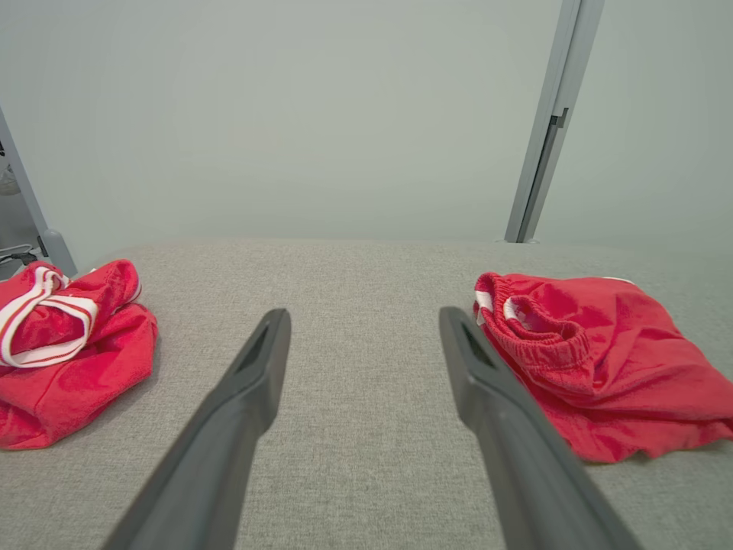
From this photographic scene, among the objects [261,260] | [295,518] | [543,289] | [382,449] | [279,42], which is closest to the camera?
[295,518]

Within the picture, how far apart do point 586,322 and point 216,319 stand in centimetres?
29.7

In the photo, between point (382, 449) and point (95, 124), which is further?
point (95, 124)

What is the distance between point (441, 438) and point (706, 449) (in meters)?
0.173

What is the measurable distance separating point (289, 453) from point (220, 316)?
156 mm

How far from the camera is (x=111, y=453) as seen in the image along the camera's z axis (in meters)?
0.220

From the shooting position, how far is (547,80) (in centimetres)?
65.6

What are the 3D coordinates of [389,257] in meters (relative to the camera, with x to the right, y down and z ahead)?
(0.026, -0.021, 0.449)

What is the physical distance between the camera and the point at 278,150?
0.717 metres

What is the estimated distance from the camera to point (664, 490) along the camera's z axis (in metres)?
0.204

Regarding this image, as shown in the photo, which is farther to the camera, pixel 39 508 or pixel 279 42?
pixel 279 42

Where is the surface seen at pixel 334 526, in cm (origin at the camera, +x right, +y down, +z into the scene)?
(-1.7, 13.2, 18.9)

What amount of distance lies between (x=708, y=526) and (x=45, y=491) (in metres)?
0.373

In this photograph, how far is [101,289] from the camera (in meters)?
0.272

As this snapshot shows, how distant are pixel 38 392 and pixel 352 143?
0.605 meters

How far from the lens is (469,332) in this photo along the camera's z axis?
92 mm

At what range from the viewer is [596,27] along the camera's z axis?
0.616 metres

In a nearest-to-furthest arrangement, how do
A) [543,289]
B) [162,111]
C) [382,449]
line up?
[382,449] < [543,289] < [162,111]

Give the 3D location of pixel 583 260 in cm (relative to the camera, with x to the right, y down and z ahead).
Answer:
(26.4, -1.7, 45.1)

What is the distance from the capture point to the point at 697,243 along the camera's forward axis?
81.1 centimetres

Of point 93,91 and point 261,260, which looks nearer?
point 261,260

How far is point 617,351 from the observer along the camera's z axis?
23.5cm

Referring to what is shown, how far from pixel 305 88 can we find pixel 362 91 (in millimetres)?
98
